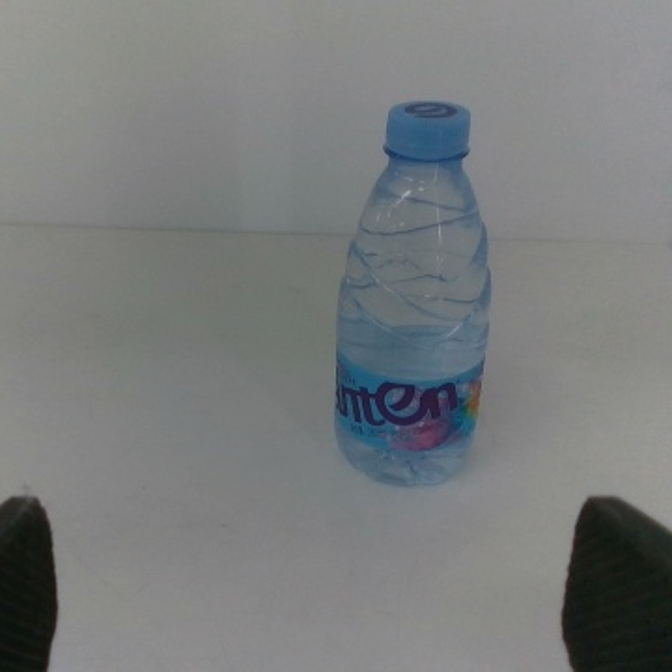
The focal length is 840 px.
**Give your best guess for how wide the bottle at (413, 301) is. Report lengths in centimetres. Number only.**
6.2

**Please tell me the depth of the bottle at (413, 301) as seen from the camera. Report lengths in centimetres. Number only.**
33.9

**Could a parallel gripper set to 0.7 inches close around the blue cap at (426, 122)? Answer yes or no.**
No

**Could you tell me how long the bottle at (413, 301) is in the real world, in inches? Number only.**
6.5

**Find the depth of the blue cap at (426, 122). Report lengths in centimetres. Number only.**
31.1

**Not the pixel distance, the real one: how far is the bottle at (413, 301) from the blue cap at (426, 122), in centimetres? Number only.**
7.1

